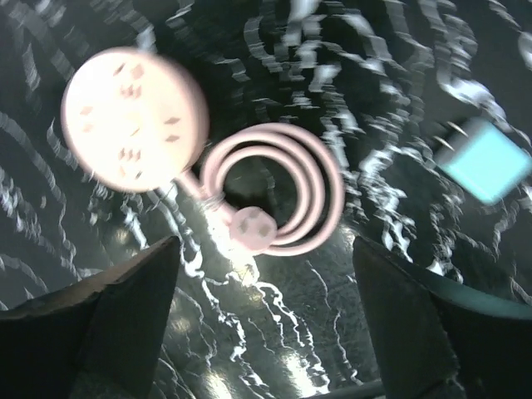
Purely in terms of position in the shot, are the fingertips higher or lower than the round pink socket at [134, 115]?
lower
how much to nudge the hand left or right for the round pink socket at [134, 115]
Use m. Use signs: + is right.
-0.096
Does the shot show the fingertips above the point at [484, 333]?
yes
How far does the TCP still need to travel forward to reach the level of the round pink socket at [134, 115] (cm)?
11.9
